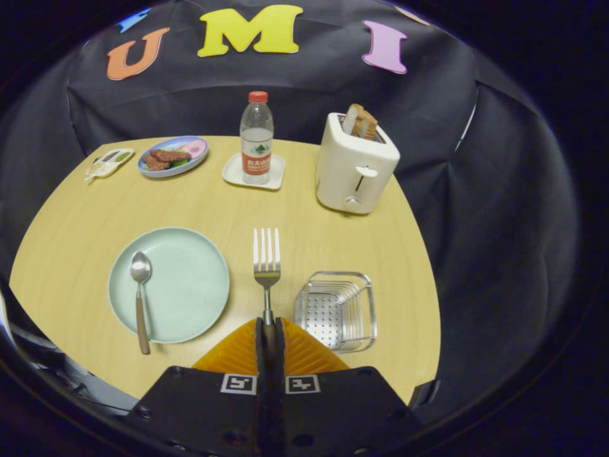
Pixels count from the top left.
<question>Quick one: the white toaster at (x=356, y=165) or the spoon at (x=140, y=298), which is farther out from the camera? Tell me briefly.</question>
<answer>The farther one is the white toaster.</answer>
<question>The small white packet at (x=109, y=162) is how far from the camera? A rough figure will do. Tell me briefly.</question>
<answer>Depth: 38 cm.</answer>
<question>Where along the depth axis is the surface at (x=192, y=141), counting from the camera? A rough figure will do. Tell me briefly.</question>
<answer>About 49 cm.</answer>
<question>How far away does the surface at (x=395, y=350) sit from the point where this was shot? A rough figure will do. Tell me briefly.</question>
<answer>The camera is 24 cm from the surface at (x=395, y=350).</answer>
<question>What depth does the camera see the pale green plate at (x=186, y=279) at? A rough figure will do. Tell me briefly.</question>
<answer>26 cm from the camera.</answer>
<question>please estimate depth for the surface at (x=228, y=178)
A rough figure will do. Tell me briefly.</question>
<answer>The depth is 42 cm.</answer>
